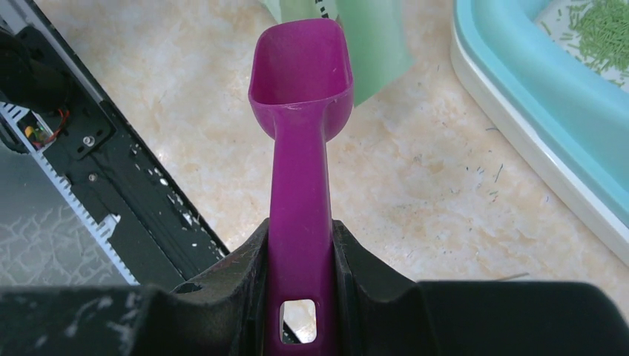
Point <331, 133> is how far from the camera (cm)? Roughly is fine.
16 centimeters
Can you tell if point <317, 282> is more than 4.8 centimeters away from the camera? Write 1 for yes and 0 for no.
1
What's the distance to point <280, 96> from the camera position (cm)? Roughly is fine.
20 centimeters
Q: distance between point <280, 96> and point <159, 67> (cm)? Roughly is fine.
33 centimeters
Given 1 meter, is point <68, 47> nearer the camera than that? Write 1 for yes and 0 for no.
1
